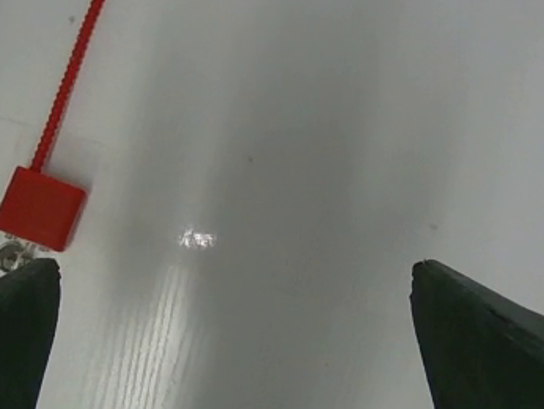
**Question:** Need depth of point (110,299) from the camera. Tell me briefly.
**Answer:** Roughly 29.0 centimetres from the viewpoint.

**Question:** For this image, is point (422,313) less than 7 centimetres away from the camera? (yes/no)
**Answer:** No.

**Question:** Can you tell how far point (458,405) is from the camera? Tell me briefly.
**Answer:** Close to 12.1 centimetres.

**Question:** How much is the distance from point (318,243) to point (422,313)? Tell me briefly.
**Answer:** About 15.5 centimetres.

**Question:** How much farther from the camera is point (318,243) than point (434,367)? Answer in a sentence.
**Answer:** Depth difference is 16.3 centimetres.

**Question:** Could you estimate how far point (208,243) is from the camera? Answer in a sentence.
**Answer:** It's about 29.4 centimetres away.

